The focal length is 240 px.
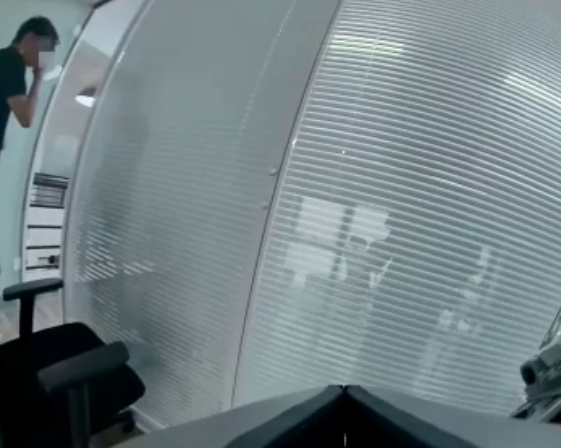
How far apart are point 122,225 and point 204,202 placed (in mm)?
433

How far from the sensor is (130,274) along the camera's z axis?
0.939m

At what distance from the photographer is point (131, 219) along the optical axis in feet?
3.133

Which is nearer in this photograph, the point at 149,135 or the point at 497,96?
the point at 497,96

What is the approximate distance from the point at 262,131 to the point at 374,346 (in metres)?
0.730

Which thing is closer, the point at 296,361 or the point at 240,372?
the point at 296,361

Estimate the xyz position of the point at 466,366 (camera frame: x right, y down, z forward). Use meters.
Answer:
(0.508, 0.390, 0.475)

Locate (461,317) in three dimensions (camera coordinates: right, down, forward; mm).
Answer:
(481, 243, 504)

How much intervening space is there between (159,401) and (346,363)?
33.37 inches

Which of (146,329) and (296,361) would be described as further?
(146,329)

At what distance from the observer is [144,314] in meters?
0.899

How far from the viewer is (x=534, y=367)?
0.112m

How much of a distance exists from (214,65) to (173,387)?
4.060ft

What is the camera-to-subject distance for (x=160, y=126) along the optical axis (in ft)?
3.107

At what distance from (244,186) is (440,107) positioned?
0.628 metres

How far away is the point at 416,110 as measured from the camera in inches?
24.27

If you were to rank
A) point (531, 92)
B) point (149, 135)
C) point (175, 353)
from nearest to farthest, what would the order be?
point (531, 92) → point (175, 353) → point (149, 135)

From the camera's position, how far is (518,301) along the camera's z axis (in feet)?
1.465

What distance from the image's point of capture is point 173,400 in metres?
0.831

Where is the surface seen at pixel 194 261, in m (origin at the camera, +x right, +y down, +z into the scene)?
(-0.291, 0.119, 0.823)

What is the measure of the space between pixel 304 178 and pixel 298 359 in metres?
0.538

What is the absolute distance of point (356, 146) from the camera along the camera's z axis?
66.7cm

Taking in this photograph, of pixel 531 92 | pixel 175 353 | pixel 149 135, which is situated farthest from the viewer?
pixel 149 135
